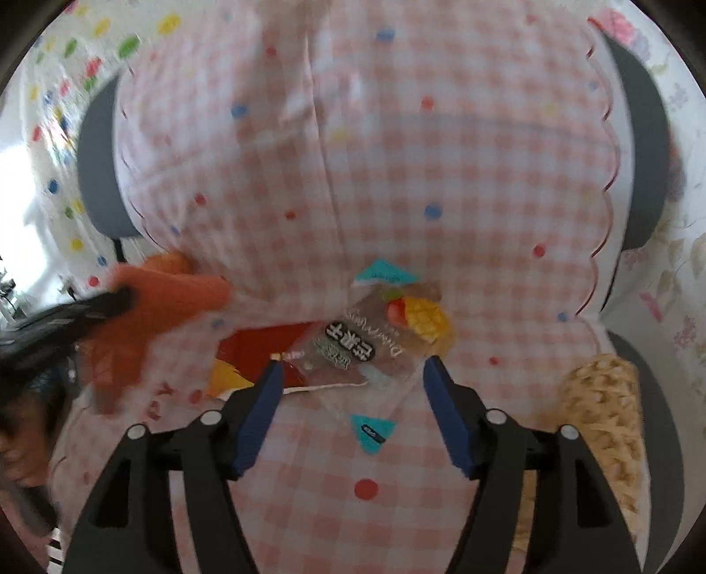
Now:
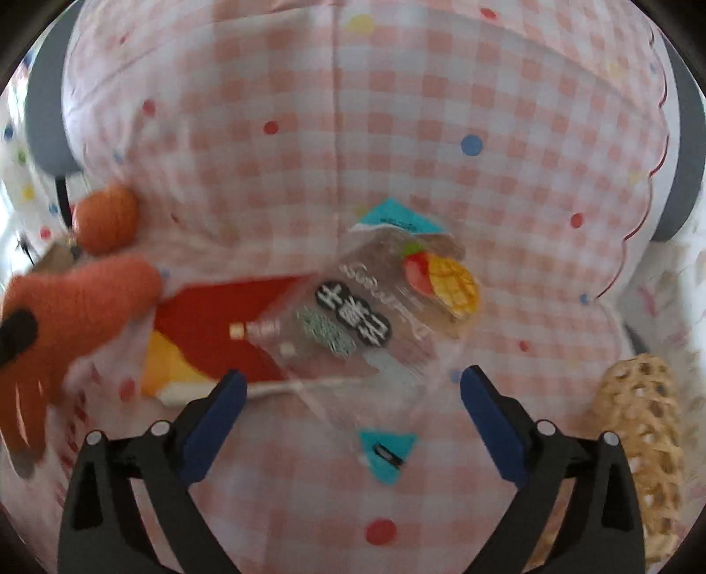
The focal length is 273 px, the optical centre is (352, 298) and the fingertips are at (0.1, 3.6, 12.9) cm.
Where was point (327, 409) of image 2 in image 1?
[331, 402]
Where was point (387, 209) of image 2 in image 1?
[376, 268]
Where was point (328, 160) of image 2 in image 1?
[333, 236]
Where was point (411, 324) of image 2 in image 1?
[390, 346]
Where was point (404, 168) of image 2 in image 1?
[387, 235]
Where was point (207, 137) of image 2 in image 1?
[245, 222]
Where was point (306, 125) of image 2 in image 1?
[314, 211]
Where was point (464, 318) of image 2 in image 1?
[433, 341]
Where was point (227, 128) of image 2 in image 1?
[259, 215]
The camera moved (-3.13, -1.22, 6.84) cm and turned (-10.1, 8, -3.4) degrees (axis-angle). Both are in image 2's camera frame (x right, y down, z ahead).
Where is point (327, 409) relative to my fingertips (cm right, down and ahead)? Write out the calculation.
In image 1: (331, 402)
Lens distortion: small
Corrected for the turn = (331, 402) rotated by (10.1, -8, 3.4) degrees = (289, 349)
Parallax in y = 349 - 409 = -60 px
Pixels from centre = 349 - 298 = 51 px
Depth = (focal length * move down - pixels from centre * move ahead) / parallax = (273 * (-1.22) - 51 * 6.84) / (-60) = (-333.06 - 348.84) / (-60) = -681.9 / (-60) = 11.4 cm
Right of the camera ≈ -1.1 cm
Down from the camera ≈ 5.0 cm
From the fingertips = (right, down, depth) - fingertips = (-1.1, 5.0, 11.4) - (0.1, 3.6, 12.9) = (-1.2, 1.4, -1.5) cm
Is that point where the fingertips would close? yes
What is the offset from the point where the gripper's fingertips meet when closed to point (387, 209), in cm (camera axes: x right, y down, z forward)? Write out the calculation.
In image 1: (376, 268)
Lens distortion: small
Corrected for the turn = (376, 268) rotated by (10.1, -8, 3.4) degrees = (341, 218)
Parallax in x = 341 - 387 = -46 px
Pixels from centre = 341 - 352 = -11 px
Depth = (focal length * move right - pixels from centre * move ahead) / parallax = (273 * (-3.13) - (-11) * 6.84) / (-46) = (-854.49 - (-75.24)) / (-46) = -779.25 / (-46) = 16.9 cm
Right of the camera ≈ 2.3 cm
Down from the camera ≈ -5.7 cm
From the fingertips = (right, down, depth) - fingertips = (2.3, -5.7, 16.9) - (0.1, 3.6, 12.9) = (2.2, -9.3, 4.0) cm
Is that point where the fingertips would close? no
